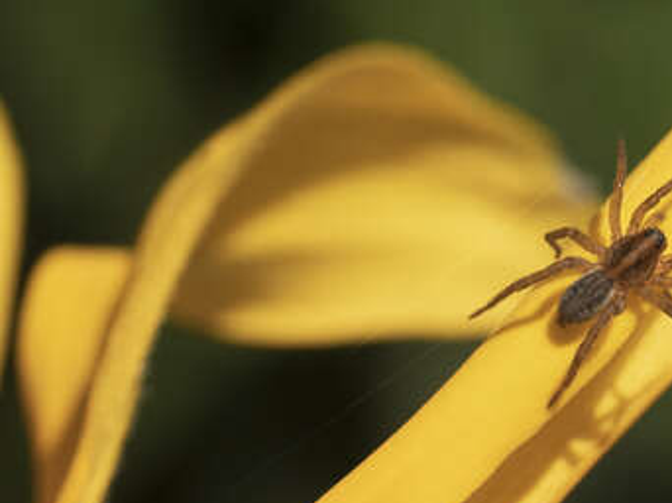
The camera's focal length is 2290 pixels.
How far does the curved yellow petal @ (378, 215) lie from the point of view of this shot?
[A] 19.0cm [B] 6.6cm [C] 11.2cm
[C]
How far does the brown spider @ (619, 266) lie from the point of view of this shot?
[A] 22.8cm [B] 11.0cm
[B]
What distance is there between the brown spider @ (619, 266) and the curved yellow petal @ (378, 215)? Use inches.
0.5in.
